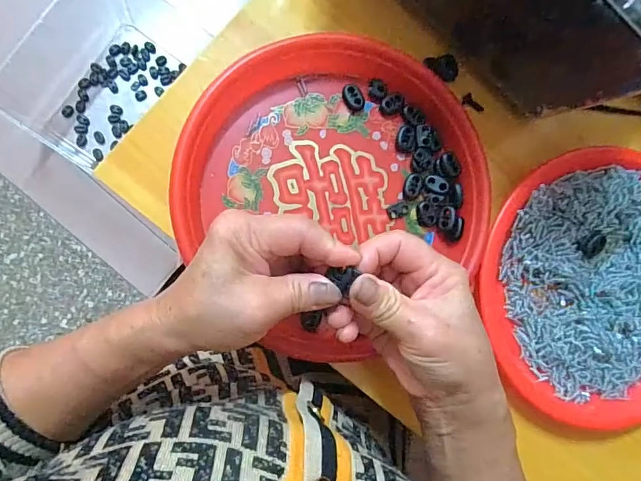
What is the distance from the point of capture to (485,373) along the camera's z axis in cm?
23.6

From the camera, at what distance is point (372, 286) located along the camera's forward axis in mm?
233

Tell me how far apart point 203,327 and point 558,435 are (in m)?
0.338

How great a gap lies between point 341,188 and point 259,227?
0.432 ft

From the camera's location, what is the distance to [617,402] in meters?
0.361

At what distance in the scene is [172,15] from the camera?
87.0 cm

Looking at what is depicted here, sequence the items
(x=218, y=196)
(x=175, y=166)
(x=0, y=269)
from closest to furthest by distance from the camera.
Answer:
(x=175, y=166)
(x=218, y=196)
(x=0, y=269)

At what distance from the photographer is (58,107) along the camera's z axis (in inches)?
30.52

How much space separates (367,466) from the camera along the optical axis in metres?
0.225

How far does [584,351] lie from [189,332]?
32.9cm

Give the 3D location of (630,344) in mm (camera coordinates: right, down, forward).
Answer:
(268, 91, 369)

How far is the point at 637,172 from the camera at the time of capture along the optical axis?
0.366 metres

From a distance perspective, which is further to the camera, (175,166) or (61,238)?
(61,238)

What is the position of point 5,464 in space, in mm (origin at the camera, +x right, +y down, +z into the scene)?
(-177, 126, 220)

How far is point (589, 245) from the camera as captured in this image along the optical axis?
14.32 inches

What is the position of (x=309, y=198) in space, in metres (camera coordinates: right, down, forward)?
(-0.010, -0.032, 0.332)

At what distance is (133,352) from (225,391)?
0.277 feet

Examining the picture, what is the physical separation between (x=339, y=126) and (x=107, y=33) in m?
0.688

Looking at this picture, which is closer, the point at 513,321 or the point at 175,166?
the point at 175,166

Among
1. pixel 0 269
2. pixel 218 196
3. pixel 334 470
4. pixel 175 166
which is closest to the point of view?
pixel 334 470

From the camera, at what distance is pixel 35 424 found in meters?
0.220

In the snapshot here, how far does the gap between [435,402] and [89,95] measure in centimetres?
82.6

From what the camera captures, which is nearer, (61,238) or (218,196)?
(218,196)
